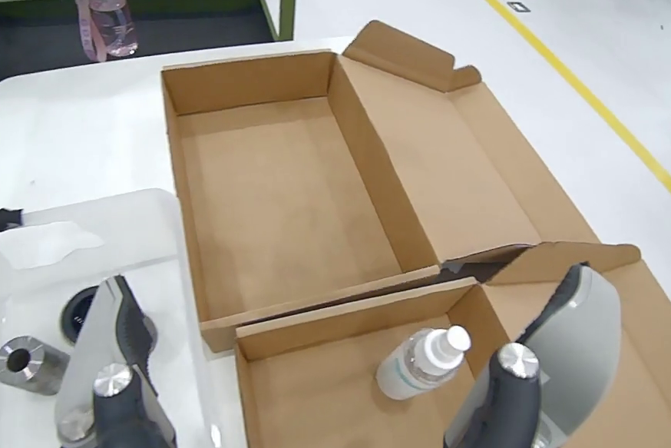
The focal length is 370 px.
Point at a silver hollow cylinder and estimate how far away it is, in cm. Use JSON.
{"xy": [25, 361], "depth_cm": 28.2}
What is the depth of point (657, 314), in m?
0.388
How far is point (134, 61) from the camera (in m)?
0.517
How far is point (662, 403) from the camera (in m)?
0.355
